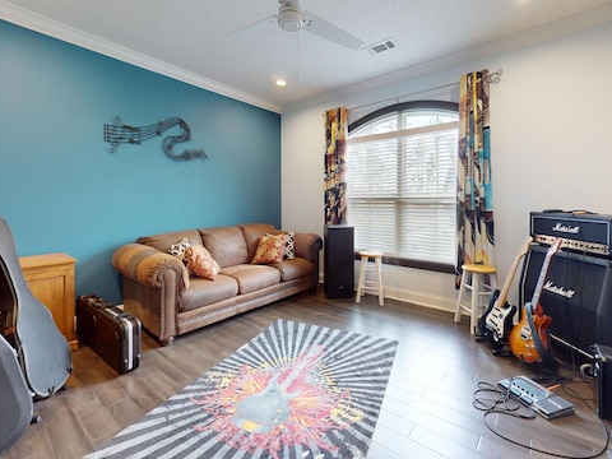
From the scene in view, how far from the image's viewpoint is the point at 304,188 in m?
4.70

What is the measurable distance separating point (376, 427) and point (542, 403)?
1017 mm

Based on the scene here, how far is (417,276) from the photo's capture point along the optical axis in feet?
12.1

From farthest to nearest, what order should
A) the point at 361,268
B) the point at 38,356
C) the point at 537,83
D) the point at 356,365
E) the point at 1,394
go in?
1. the point at 361,268
2. the point at 537,83
3. the point at 356,365
4. the point at 38,356
5. the point at 1,394

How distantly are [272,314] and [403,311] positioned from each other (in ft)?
4.89

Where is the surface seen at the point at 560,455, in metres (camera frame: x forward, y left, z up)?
(1.40, -1.23, -1.09)

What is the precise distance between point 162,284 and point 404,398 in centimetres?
203

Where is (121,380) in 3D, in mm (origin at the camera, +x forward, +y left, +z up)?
(2149, 1269, -1048)

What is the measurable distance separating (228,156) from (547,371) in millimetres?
4050

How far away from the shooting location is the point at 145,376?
7.21 feet

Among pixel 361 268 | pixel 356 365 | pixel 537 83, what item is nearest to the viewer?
pixel 356 365

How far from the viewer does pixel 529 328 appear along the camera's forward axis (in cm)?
211

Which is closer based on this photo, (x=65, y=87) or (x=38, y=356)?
(x=38, y=356)

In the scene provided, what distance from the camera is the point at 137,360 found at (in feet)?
7.50

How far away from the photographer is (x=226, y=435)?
5.26 ft

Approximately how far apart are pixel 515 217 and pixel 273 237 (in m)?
2.76

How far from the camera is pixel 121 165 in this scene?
3.24 m

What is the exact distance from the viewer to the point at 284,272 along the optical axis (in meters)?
3.69

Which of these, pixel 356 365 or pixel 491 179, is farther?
pixel 491 179

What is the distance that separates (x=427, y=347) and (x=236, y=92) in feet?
12.8

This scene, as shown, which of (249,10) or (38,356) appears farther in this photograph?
(249,10)

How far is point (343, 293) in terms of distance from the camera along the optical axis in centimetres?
389

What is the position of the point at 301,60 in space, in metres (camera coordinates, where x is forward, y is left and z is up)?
(3.33, 0.04, 1.86)
